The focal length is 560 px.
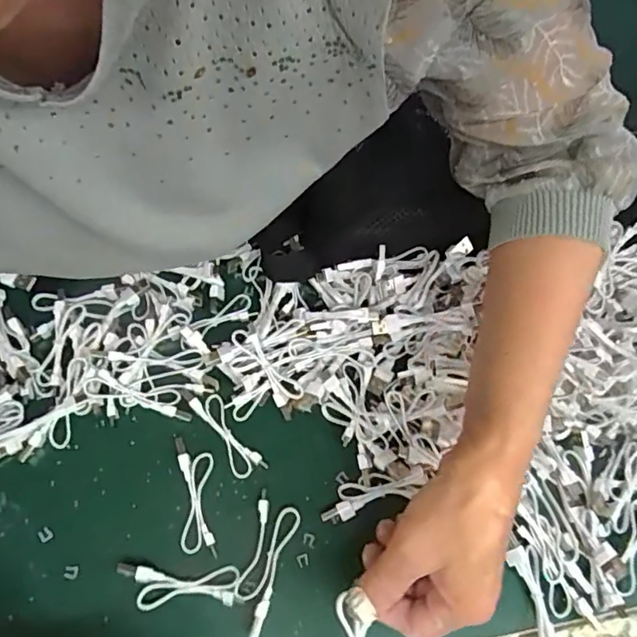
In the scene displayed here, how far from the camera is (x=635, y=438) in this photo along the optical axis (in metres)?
0.40

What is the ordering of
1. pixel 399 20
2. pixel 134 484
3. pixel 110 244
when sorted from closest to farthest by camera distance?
pixel 399 20 → pixel 110 244 → pixel 134 484

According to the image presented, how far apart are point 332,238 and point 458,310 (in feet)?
0.40

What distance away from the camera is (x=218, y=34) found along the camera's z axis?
237 mm

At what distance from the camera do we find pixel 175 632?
351 millimetres

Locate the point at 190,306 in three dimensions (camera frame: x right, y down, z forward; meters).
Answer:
(-0.099, -0.009, 0.433)

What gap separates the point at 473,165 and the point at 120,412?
29.8cm

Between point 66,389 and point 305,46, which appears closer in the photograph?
point 305,46

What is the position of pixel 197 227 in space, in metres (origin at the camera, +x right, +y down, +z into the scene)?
(-0.075, -0.056, 0.347)

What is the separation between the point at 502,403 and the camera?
29.5cm

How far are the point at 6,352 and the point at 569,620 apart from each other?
0.43 m

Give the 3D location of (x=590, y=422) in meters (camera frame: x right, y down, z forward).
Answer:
(0.199, 0.077, 0.409)

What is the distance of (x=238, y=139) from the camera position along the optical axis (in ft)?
0.97

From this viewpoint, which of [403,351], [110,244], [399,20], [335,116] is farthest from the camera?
[403,351]

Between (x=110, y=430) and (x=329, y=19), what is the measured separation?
0.985 feet

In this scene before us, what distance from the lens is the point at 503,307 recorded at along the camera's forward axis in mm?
330

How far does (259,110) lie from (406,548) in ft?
0.77

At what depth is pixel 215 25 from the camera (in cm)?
23.3

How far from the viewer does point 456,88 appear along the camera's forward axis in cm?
28.1

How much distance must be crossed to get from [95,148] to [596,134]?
27.8cm

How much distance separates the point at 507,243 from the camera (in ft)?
1.14

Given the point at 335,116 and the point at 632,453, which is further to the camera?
the point at 632,453

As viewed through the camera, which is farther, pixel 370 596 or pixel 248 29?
pixel 370 596
